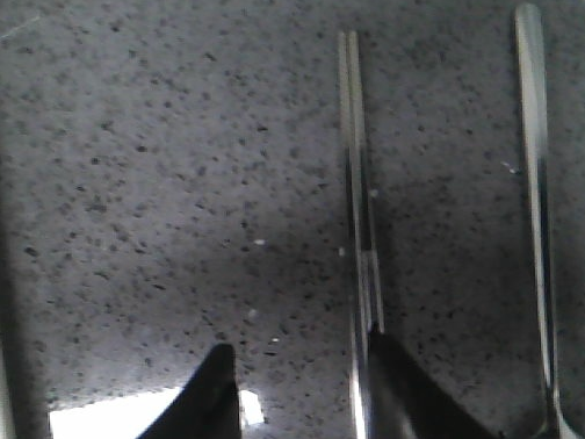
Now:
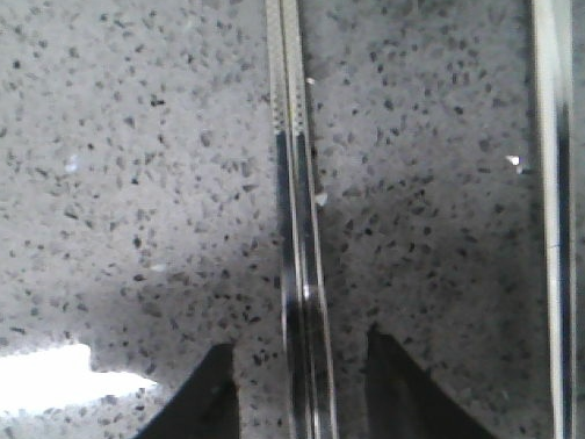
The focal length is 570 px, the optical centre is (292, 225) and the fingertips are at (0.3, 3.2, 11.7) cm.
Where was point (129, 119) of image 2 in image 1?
[242, 140]
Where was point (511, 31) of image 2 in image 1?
[504, 79]
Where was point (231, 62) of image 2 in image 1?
[313, 101]
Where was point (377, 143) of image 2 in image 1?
[413, 154]
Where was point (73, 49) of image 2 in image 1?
[206, 94]
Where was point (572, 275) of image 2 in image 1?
[551, 244]
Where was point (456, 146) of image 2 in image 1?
[468, 156]
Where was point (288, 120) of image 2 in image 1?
[351, 139]
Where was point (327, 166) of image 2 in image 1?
[378, 170]
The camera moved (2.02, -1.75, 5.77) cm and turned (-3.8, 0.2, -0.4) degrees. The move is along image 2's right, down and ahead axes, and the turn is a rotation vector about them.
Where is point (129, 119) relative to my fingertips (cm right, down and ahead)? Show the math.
In image 1: (242, 140)
Lens distortion: small
Corrected for the turn = (242, 140) rotated by (3.8, -0.2, 0.4) degrees = (240, 101)
Parallax in x = 240 - 129 = 111 px
Pixels from centre = 240 - 292 = -52 px
Depth = (focal length · move right - pixels from centre · move ahead) / parallax = (570 · 2.02 - (-52) · 5.77) / 111 = (1151.4 - (-300.04)) / 111 = 1451.44 / 111 = 13.1 cm
Right of the camera = (x - centre x) · depth / focal length = (129 - 292) · 13.1 / 570 = -3.7 cm
Down from the camera = (y - centre y) · depth / focal length = (119 - 225) · 13.1 / 570 = -2.4 cm
Offset = (right, down, depth) - fingertips = (-3.7, -2.4, 13.1) - (0.3, 3.2, 11.7) = (-4.0, -5.6, 1.4) cm
Would closing now pinch that exact spot? no
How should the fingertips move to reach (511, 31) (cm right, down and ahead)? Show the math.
In image 1: (504, 79)
Lens distortion: small
Corrected for the turn = (504, 79) rotated by (3.8, -0.2, 0.4) degrees = (507, 40)
Parallax in y = 40 - 31 = 9 px, too small to triangulate
Depth ≈ 13.3 cm
Right of the camera = (x - centre x) · depth / focal length = (511 - 292) · 13.3 / 570 = 5.1 cm
Down from the camera = (y - centre y) · depth / focal length = (31 - 225) · 13.3 / 570 = -4.5 cm
Offset = (right, down, depth) - fingertips = (5.1, -4.5, 13.3) - (0.3, 3.2, 11.7) = (4.8, -7.7, 1.6) cm
Would closing now pinch that exact spot? no
